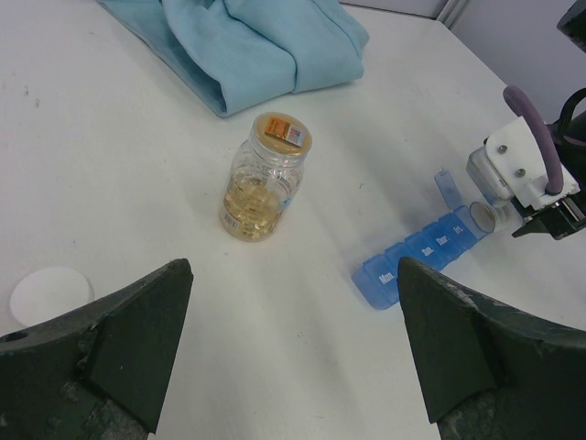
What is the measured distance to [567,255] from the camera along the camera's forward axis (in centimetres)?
42.7

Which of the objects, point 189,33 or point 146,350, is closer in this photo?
point 146,350

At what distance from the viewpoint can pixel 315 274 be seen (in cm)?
28.7

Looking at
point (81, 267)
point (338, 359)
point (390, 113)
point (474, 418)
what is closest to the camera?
point (474, 418)

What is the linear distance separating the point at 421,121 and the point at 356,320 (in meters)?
0.328

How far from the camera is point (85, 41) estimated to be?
14.01 inches

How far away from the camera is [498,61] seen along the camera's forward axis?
757mm

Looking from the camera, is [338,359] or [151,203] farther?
[151,203]

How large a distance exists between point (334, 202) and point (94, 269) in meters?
0.207

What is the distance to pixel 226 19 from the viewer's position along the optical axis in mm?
400

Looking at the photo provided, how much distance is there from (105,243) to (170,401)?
11.3 centimetres

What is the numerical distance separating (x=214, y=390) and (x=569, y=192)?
281 millimetres

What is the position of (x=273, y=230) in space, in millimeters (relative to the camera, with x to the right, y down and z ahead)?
(-20, 9, 291)

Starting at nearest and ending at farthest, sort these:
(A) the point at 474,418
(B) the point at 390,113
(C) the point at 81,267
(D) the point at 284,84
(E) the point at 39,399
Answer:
(E) the point at 39,399, (A) the point at 474,418, (C) the point at 81,267, (D) the point at 284,84, (B) the point at 390,113

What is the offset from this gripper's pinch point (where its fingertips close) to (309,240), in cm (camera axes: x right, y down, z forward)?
(1.2, -0.1, 15.7)

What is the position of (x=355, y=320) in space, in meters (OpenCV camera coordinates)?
(0.044, 0.078, 0.276)

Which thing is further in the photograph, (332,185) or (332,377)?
(332,185)

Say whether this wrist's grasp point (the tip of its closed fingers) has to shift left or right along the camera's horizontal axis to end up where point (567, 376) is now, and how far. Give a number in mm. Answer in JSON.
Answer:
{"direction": "right", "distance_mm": 45}

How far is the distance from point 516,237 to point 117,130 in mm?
433

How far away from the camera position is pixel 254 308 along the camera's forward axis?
0.831 feet

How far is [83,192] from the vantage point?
260 millimetres

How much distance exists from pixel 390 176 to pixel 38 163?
32.4 centimetres

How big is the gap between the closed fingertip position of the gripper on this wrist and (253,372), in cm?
11.5

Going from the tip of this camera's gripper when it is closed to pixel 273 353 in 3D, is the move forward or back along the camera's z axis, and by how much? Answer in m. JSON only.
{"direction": "forward", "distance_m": 0.090}

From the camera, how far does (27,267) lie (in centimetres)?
21.9

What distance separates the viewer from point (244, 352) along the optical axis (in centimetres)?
23.4

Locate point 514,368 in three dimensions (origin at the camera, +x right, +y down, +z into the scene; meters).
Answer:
(0.042, 0.029, 0.069)
